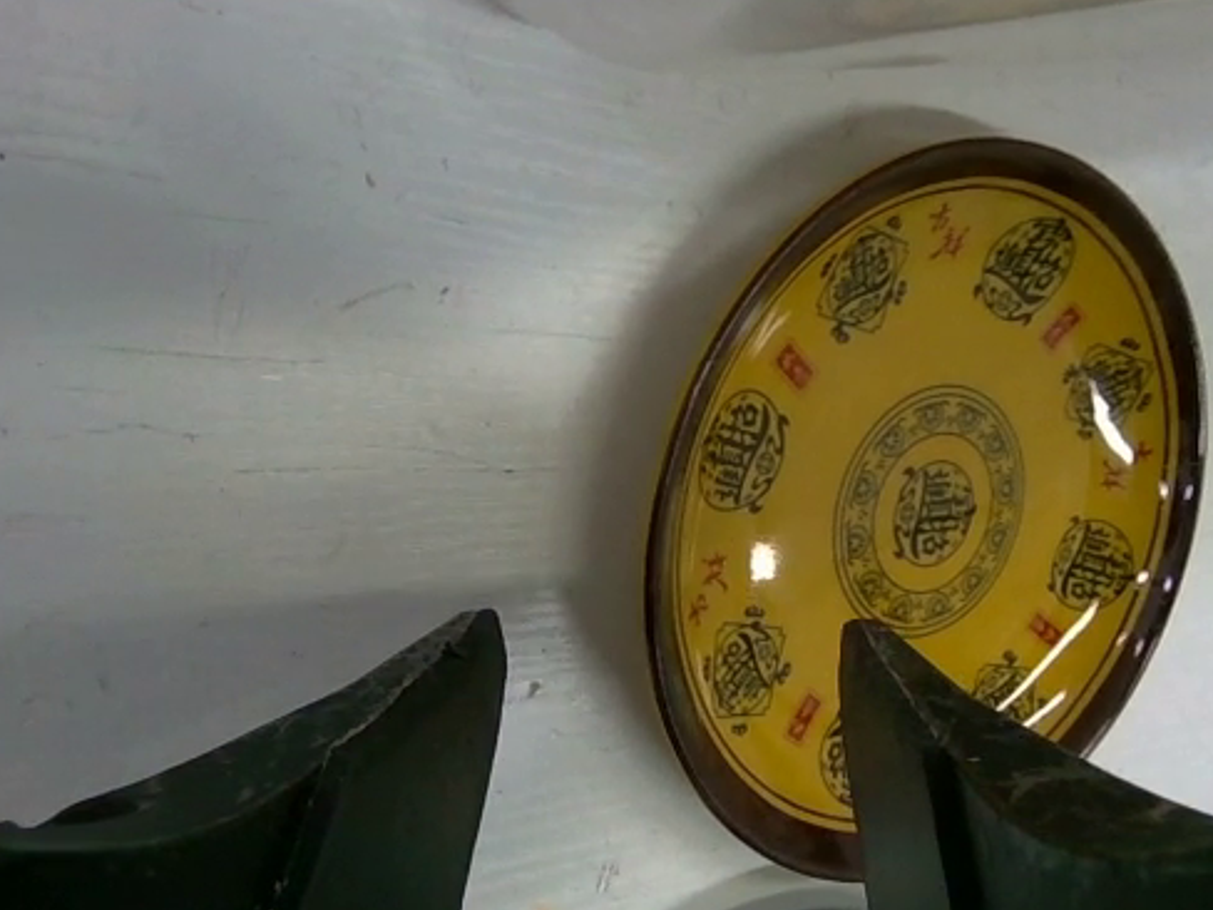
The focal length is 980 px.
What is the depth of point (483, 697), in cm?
13.9
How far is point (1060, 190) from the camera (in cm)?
19.0
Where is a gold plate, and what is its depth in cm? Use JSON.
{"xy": [938, 433], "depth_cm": 20.3}
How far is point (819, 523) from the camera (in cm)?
19.3
